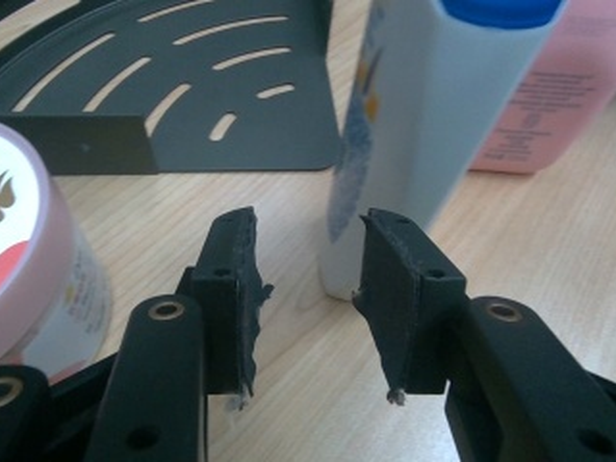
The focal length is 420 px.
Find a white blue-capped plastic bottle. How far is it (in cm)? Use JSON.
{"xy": [403, 126], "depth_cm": 9.9}
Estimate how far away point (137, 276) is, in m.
0.189
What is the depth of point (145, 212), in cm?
20.8
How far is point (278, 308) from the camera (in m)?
0.182
